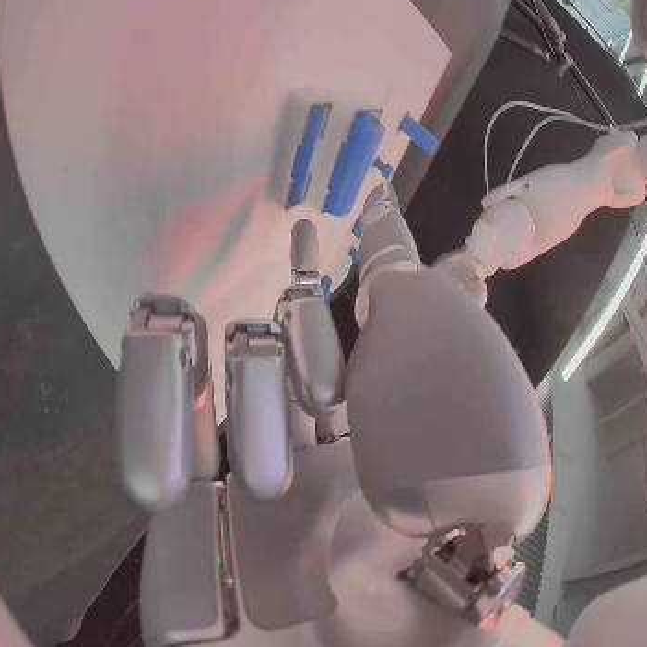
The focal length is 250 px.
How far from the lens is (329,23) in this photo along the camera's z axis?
0.085m

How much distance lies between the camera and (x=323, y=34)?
8.8cm

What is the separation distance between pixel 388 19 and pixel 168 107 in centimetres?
14.4

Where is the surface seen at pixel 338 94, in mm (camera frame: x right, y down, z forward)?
(6, -115, 130)

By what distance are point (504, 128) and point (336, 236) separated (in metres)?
0.635

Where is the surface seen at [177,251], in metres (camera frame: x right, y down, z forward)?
(-0.073, -0.027, 0.110)

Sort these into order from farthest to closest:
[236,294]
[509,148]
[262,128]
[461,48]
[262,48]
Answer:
[509,148]
[461,48]
[236,294]
[262,128]
[262,48]

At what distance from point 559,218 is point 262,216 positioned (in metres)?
0.445

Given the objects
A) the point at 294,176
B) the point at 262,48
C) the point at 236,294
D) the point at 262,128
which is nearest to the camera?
the point at 262,48

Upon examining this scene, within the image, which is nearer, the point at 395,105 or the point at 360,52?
the point at 360,52

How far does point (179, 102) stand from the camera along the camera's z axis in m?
0.065

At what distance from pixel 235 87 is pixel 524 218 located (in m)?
0.413

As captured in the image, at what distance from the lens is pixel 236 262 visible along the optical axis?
162 mm

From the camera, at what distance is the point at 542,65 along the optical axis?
34.7cm

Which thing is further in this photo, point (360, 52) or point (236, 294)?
point (236, 294)

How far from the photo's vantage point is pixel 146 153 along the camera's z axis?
67 mm

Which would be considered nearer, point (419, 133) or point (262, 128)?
point (262, 128)

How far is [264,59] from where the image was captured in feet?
0.256

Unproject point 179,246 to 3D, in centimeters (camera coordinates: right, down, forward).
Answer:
(-7.1, -2.9, 10.9)

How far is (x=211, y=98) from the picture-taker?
0.074m

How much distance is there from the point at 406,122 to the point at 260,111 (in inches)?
7.96

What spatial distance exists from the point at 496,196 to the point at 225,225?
1.355 ft

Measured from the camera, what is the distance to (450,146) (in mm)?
598
